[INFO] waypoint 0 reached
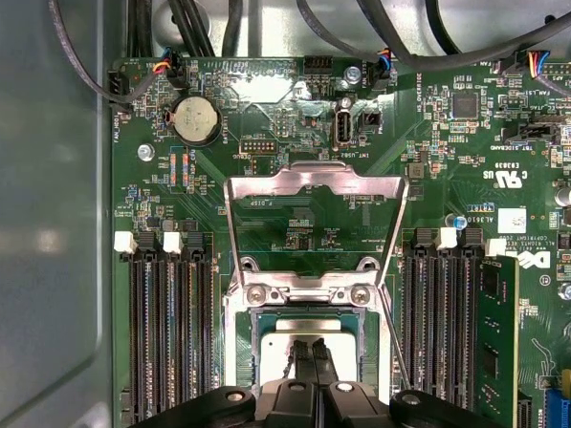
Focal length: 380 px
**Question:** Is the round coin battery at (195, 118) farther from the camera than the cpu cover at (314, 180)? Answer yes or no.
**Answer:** Yes.

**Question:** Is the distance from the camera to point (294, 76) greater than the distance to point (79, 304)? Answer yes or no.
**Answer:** Yes.

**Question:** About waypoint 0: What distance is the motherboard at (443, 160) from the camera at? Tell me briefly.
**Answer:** About 17.3 centimetres from the camera.

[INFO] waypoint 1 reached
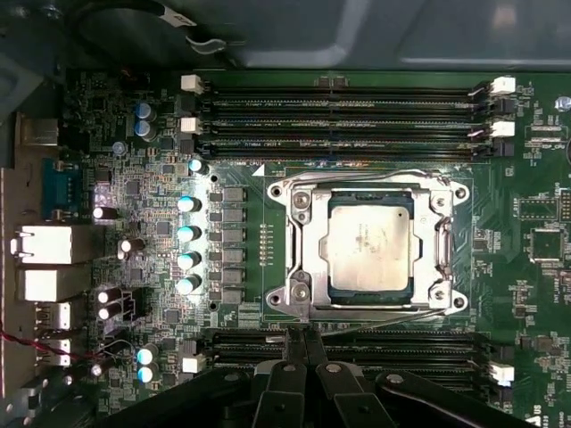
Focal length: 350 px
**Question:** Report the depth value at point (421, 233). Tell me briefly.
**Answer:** 17.3 centimetres, roughly.

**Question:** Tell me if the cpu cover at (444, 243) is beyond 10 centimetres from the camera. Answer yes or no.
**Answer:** Yes.

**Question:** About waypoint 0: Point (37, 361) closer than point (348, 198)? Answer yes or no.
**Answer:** Yes.

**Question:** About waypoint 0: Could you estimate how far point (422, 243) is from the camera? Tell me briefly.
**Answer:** Somewhere near 15.4 centimetres.

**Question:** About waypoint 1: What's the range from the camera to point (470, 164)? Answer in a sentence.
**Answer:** Point (470, 164) sits about 18.0 centimetres away.

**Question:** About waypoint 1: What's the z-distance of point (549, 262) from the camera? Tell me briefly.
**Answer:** Maybe 17.9 centimetres.

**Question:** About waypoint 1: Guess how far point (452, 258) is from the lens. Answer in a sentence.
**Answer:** The depth is 17.7 centimetres.

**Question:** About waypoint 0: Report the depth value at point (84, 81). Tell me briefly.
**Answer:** 15.6 centimetres, roughly.

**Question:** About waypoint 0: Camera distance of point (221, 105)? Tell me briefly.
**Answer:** 17.5 centimetres, roughly.

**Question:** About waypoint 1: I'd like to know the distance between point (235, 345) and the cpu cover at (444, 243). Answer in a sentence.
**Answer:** That's roughly 11.6 centimetres.

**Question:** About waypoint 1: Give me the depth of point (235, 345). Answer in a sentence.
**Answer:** That's 18.0 centimetres.

